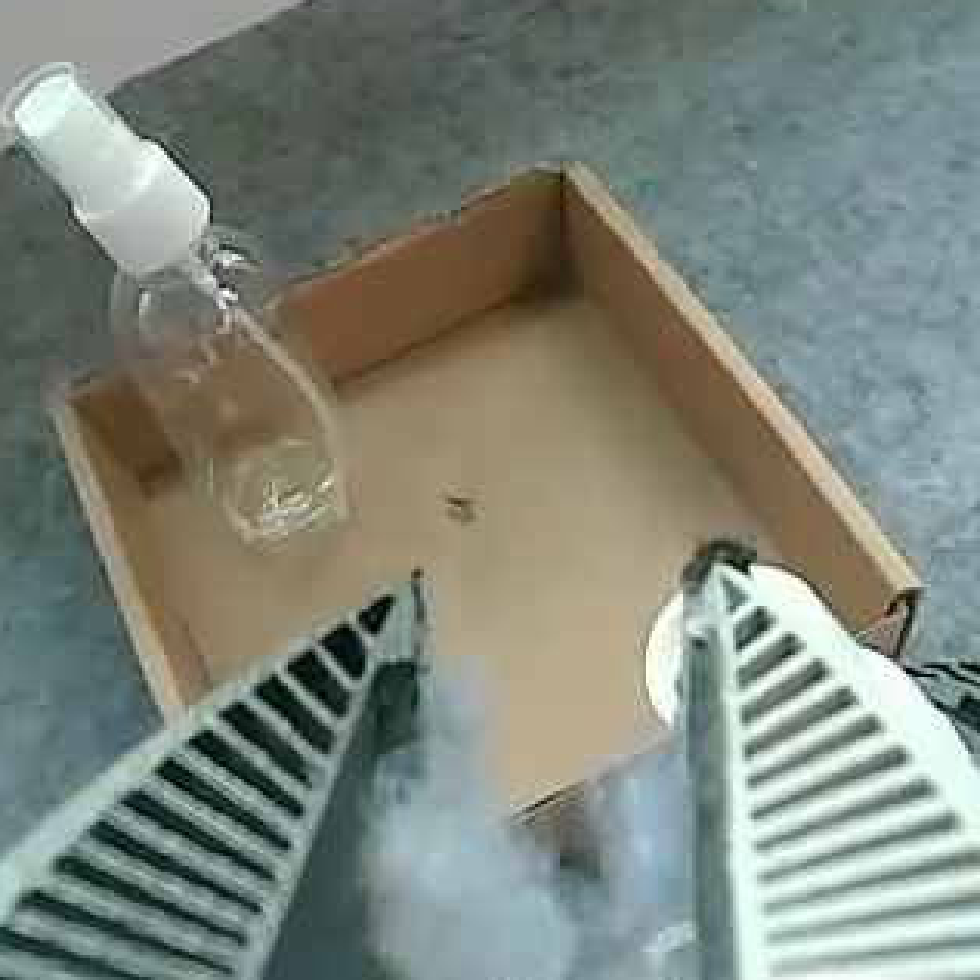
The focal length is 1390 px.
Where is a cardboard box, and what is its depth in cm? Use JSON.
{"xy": [539, 477], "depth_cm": 36.3}
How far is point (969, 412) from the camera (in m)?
0.355
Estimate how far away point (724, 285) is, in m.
0.390
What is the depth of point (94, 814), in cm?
9.8
